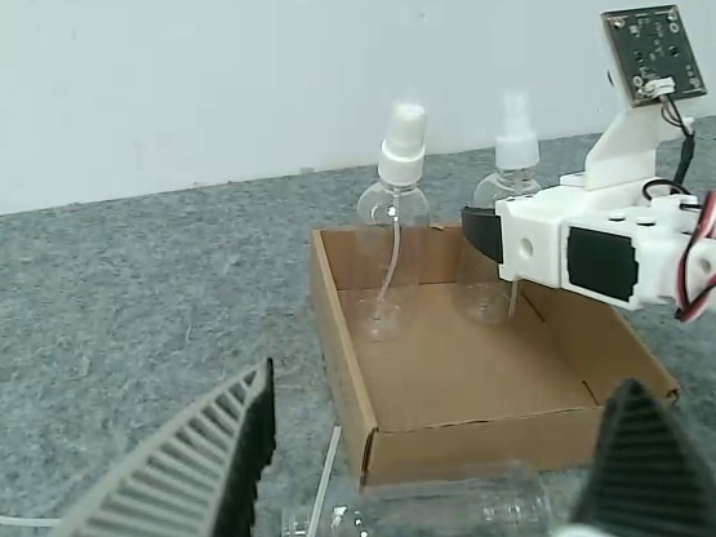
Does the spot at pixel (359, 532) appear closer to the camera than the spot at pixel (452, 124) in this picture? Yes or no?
yes
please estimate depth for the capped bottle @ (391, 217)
34.8 cm
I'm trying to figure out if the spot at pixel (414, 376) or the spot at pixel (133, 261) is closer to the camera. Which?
the spot at pixel (414, 376)
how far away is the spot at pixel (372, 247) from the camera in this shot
37.1 cm
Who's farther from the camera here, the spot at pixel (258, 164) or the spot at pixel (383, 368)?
the spot at pixel (258, 164)
